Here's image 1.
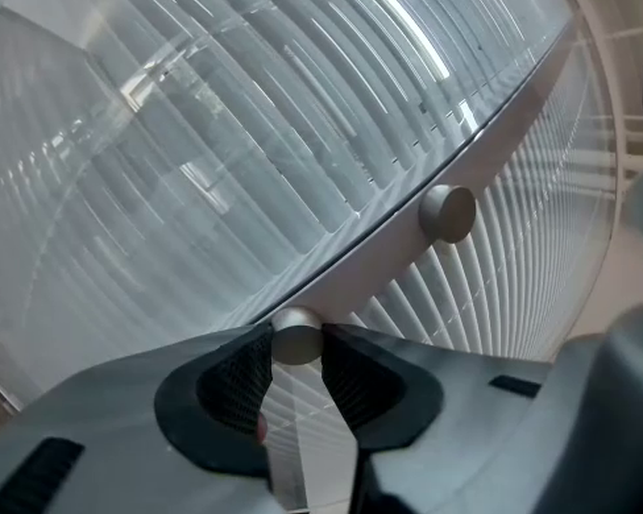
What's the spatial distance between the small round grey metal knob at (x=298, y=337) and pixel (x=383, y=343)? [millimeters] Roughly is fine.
approx. 46 mm
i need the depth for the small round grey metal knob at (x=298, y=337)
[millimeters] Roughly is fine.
approx. 104 mm
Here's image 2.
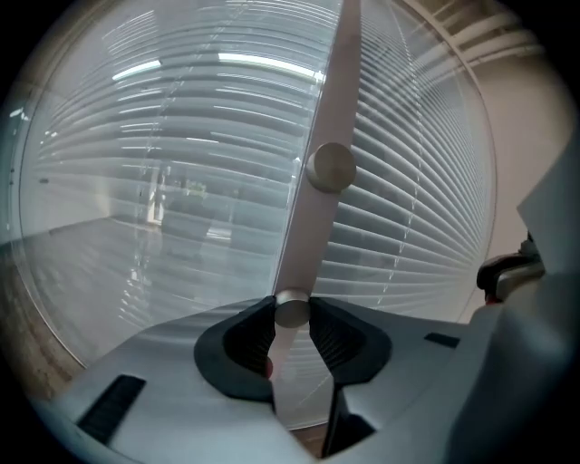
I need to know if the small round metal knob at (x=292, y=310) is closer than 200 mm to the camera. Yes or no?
yes
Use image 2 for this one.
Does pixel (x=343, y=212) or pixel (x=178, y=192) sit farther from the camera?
pixel (x=343, y=212)
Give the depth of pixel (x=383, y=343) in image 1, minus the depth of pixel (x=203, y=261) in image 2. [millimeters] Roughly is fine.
-48 mm
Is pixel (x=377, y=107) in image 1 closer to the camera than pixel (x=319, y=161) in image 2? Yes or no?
no
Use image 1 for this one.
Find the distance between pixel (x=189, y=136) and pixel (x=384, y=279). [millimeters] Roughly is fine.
approx. 148 mm
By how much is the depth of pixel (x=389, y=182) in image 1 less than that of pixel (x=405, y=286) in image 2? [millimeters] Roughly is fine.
64 mm
